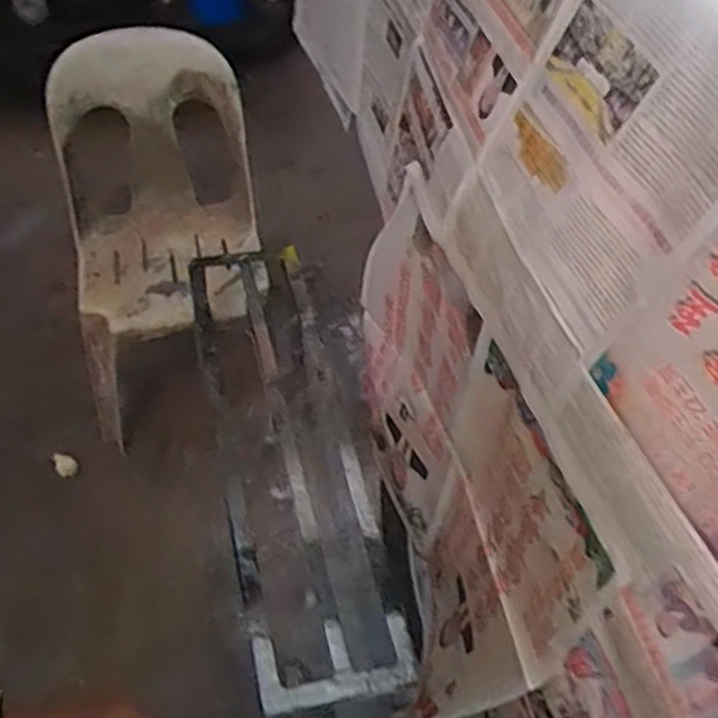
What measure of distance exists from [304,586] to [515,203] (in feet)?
3.72

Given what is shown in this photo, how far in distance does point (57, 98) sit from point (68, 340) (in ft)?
2.11

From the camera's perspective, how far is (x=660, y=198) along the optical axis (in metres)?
0.63

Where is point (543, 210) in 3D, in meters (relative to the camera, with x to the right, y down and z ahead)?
(0.183, -0.147, 0.747)

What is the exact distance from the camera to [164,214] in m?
1.74

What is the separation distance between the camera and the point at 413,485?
1256 mm

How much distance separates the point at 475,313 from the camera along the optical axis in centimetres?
89.9

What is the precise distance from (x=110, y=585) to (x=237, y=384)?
650 millimetres

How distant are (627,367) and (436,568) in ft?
2.10

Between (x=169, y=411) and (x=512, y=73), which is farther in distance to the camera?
(x=169, y=411)

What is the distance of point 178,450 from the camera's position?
183.5 centimetres

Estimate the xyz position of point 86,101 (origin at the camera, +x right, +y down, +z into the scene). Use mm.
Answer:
(-571, -540, 1579)

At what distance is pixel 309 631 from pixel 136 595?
0.39 metres

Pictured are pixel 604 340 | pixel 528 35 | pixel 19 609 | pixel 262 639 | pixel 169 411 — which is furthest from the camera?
pixel 169 411

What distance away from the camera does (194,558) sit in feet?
5.54

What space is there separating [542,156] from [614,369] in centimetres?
23.6

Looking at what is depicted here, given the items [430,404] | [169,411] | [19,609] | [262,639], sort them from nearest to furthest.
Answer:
[262,639], [430,404], [19,609], [169,411]

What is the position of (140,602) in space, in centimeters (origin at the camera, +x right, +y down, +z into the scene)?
(-48.2, 53.7, 166.1)

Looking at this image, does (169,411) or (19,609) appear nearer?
(19,609)

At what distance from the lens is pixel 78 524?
1750 mm

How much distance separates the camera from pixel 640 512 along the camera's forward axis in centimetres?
63.2

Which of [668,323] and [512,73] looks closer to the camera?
[668,323]

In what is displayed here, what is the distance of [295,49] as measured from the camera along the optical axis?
8.354ft
